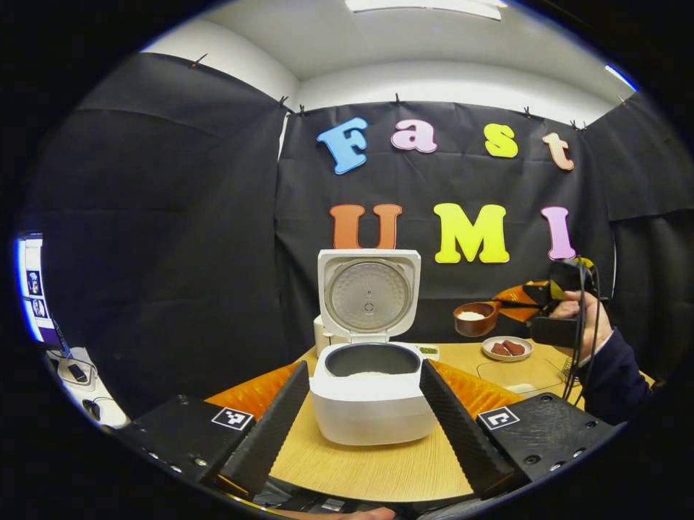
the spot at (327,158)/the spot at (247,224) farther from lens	the spot at (327,158)
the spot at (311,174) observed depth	101.8 centimetres
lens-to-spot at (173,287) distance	60.6 centimetres
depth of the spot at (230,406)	7.8 centimetres
